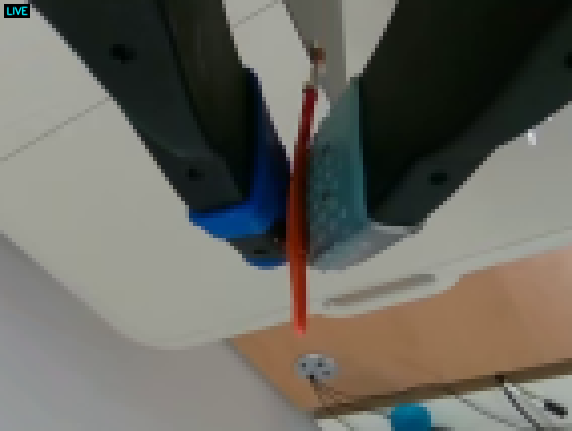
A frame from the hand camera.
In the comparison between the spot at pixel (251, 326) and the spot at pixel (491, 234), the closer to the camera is the spot at pixel (491, 234).
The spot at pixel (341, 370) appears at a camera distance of 1.003 metres.
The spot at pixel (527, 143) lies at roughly 0.420 metres from the camera.
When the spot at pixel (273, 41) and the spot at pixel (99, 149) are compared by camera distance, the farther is the spot at pixel (99, 149).
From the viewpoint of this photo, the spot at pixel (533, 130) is 0.413 metres away.
